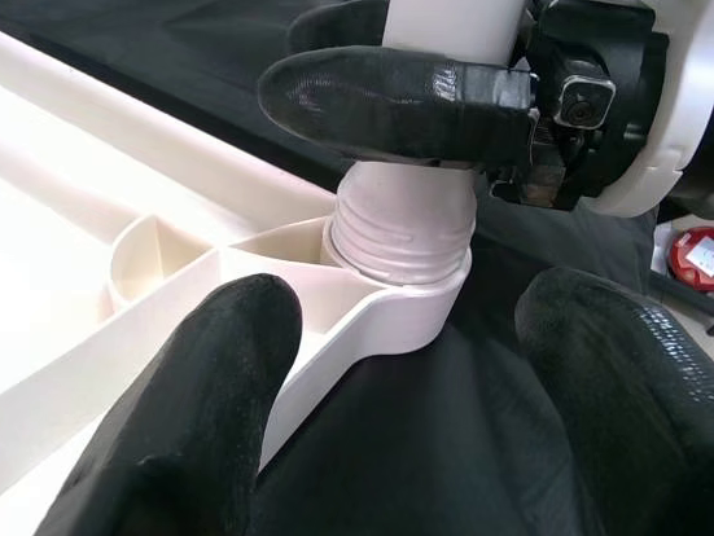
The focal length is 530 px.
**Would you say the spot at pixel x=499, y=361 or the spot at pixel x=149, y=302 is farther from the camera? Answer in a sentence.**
Seen from the camera, of the spot at pixel x=499, y=361 and the spot at pixel x=149, y=302 the further one is the spot at pixel x=499, y=361.

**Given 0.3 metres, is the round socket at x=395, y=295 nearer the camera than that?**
yes

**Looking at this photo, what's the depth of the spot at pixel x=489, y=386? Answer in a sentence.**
The camera is separated from the spot at pixel x=489, y=386 by 0.175 metres.

